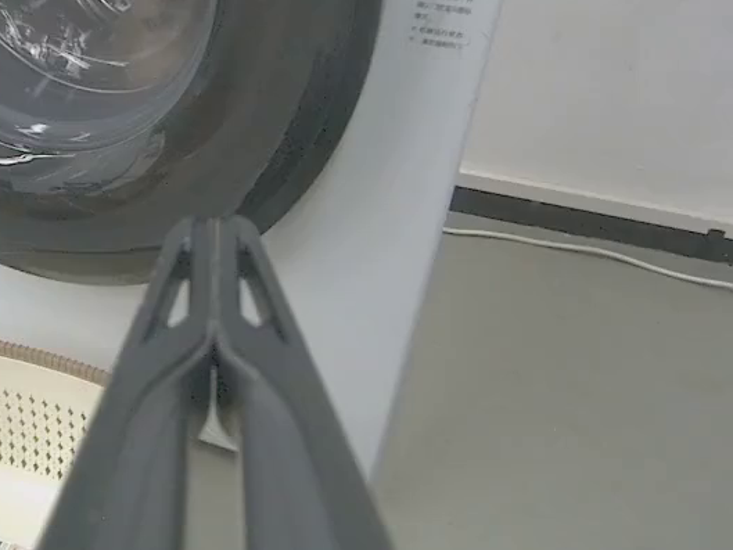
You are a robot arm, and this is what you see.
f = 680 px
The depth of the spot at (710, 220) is 105 centimetres.
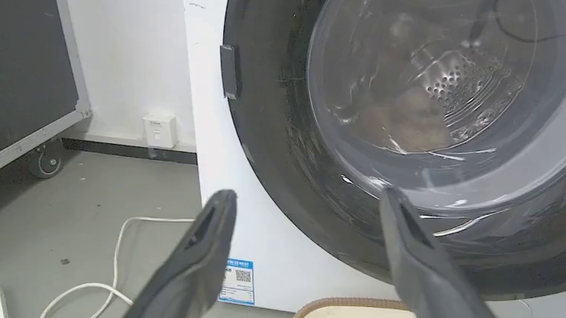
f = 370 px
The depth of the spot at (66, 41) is 110 centimetres.
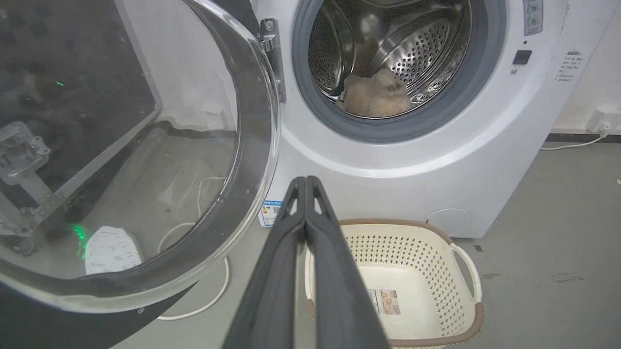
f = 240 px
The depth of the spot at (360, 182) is 55 centimetres.
